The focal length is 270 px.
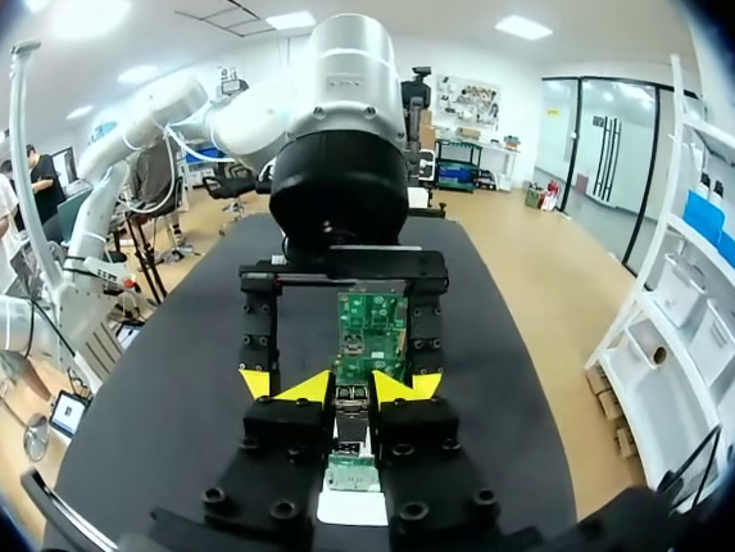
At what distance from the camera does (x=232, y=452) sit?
234 millimetres

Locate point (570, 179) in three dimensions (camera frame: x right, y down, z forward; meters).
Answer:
(3.111, -1.479, 3.092)

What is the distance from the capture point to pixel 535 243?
7.783 feet

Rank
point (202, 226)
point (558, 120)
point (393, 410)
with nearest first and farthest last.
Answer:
1. point (393, 410)
2. point (202, 226)
3. point (558, 120)

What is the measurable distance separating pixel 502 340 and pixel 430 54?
432.6 cm

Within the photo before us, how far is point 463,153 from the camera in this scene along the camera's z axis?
3720 mm

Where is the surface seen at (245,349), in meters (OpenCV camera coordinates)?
(-0.077, 0.047, 0.156)

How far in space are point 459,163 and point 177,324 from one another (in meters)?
4.066

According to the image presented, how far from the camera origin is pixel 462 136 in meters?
3.644

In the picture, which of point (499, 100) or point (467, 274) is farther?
point (499, 100)

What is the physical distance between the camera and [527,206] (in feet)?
11.084

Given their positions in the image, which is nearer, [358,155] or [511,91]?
[358,155]

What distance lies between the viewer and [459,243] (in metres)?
0.661

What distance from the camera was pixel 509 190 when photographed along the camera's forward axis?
13.015ft

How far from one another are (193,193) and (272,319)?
510.7 cm

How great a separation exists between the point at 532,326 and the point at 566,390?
496 mm

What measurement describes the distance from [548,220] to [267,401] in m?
3.854

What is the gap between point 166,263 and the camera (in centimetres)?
204.1

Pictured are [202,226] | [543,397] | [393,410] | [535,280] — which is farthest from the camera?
[202,226]

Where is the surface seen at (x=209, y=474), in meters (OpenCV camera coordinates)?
(-0.175, 0.223, 0.203)

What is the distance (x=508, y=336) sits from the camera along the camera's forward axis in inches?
15.55

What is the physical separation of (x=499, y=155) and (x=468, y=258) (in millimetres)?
4206
